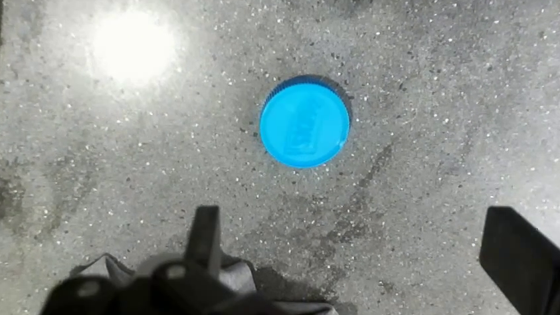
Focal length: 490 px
How long would a straight line from the blue lid at pixel (x=304, y=125) to the counter at pixel (x=447, y=102) be, in cm? 12
Which would the camera see as farther away: pixel (x=442, y=243) or the blue lid at pixel (x=304, y=125)? pixel (x=442, y=243)
How far away does the towel at pixel (x=238, y=277) sit from the point where this was shot, in cm? 45
Please compute the straight-line distance between pixel (x=234, y=137) and the towel at pixel (x=238, y=277). [cm] 13
